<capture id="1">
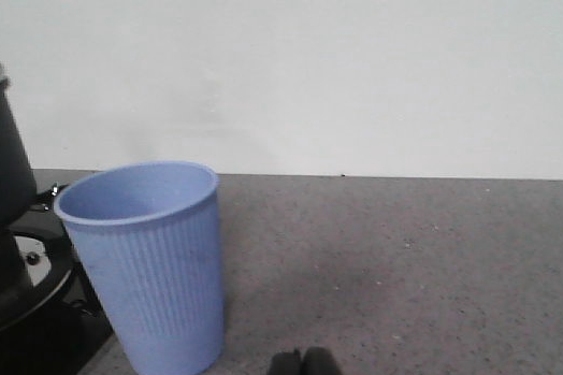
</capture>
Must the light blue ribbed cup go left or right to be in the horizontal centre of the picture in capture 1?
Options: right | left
right

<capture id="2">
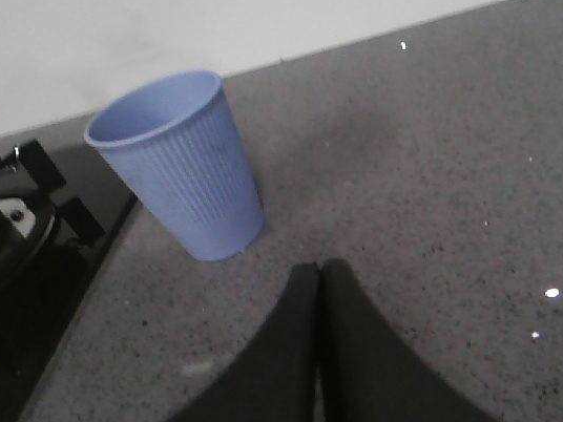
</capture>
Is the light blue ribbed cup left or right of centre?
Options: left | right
left

